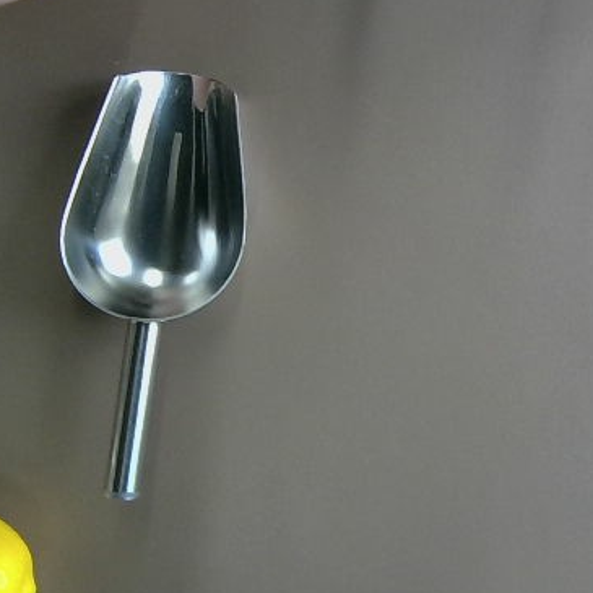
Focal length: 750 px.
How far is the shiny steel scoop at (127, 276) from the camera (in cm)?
39.9
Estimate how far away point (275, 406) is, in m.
0.454
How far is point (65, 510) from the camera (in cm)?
44.8
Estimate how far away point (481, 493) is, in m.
0.464
